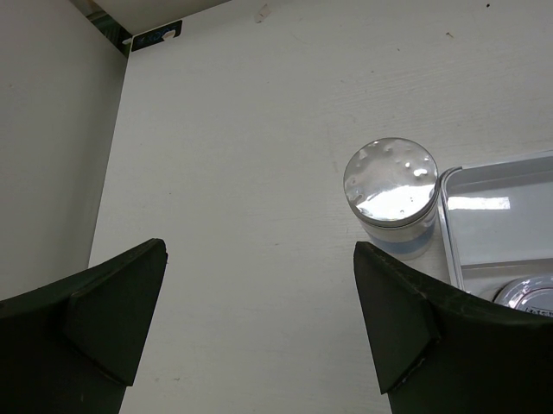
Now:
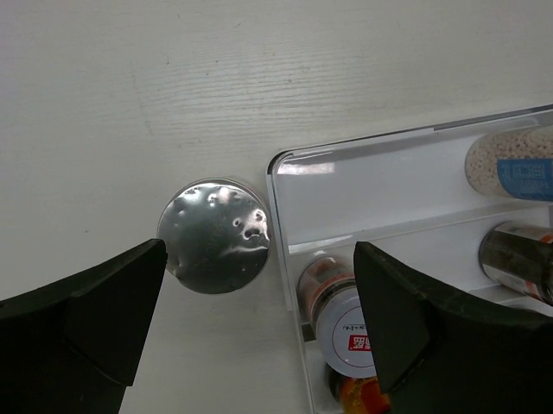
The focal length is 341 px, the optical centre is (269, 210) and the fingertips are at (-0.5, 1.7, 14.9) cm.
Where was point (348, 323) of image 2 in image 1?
[532, 307]
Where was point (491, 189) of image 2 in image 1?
out of view
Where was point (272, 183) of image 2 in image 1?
[442, 200]
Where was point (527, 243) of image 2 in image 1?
out of view
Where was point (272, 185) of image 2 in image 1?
[442, 202]
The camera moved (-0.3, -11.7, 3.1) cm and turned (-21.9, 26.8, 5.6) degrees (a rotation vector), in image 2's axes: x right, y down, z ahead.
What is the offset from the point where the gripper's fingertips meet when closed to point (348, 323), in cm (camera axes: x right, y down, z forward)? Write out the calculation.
Match in image 1: (532, 307)
Lens distortion: small
Corrected for the turn = (532, 307) rotated by (21.9, -26.8, -5.6) degrees = (331, 153)
Parallax in y = 153 − 323 = -170 px
Pixels from centre = 153 − 210 = -57 px
Depth = (focal length × move down − pixels from centre × move ahead) / parallax = (341 × (-11.7) − (-57) × 3.1) / (-170) = (-3989.7 − (-176.7)) / (-170) = -3813 / (-170) = 22.4 cm
Right of the camera = (x − centre x) × depth / focal length = (348 − 269) × 22.4 / 341 = 5.2 cm
Down from the camera = (y − centre y) × depth / focal length = (323 − 210) × 22.4 / 341 = 7.4 cm
Offset = (right, down, depth) − fingertips = (5.2, 7.4, 22.4) − (-0.5, 1.7, 14.9) = (5.7, 5.7, 7.5) cm
Between the fingers? no
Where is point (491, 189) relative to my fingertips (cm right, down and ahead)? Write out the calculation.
Match in image 1: out of view, so can't triangulate
Depth by eye ≈ 29.4 cm
Right of the camera ≈ 19.4 cm
Down from the camera ≈ -1.8 cm
Offset = (right, down, depth) − fingertips = (19.4, -1.8, 29.4) − (-0.5, 1.7, 14.9) = (19.9, -3.5, 14.5) cm
Between the fingers? no
